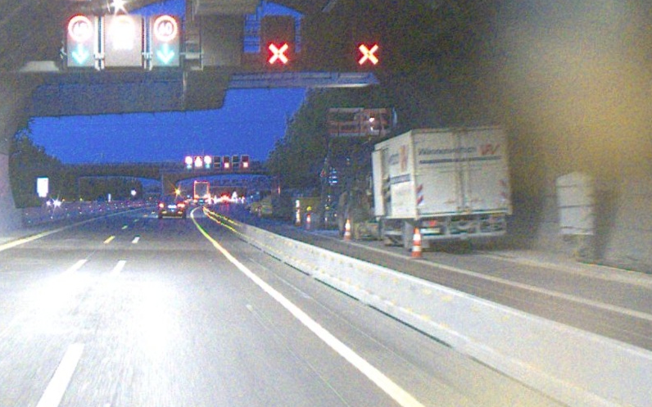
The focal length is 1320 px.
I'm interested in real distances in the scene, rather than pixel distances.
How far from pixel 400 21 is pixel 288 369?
2902 centimetres

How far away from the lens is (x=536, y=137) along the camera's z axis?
37111 millimetres

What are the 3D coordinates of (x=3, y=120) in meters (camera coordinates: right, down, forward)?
(-11.64, -2.86, 46.96)

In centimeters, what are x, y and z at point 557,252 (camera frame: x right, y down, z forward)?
(583, 118, 3454)

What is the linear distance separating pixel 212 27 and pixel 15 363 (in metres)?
28.3

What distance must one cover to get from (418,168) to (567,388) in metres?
25.7

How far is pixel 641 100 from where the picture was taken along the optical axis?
1125 inches

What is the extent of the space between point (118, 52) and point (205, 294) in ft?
65.3

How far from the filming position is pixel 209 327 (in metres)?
15.6

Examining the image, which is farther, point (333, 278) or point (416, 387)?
point (333, 278)

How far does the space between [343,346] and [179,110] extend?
45585 millimetres

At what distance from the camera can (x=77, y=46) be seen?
128ft

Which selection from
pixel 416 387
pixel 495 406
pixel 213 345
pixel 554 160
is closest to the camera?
pixel 495 406

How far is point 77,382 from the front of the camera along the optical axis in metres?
10.8

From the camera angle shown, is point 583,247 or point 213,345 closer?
point 213,345

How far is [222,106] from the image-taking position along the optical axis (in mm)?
57223

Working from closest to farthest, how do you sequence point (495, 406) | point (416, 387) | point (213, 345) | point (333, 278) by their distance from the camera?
point (495, 406) → point (416, 387) → point (213, 345) → point (333, 278)

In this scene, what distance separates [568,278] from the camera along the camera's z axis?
25816 mm

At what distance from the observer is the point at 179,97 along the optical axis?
5818 centimetres

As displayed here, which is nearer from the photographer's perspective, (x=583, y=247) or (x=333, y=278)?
(x=333, y=278)

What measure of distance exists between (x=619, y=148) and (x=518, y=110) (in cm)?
691

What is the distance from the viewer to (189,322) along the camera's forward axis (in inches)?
634

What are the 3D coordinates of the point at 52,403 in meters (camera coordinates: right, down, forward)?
(-2.01, 1.41, 9.63)
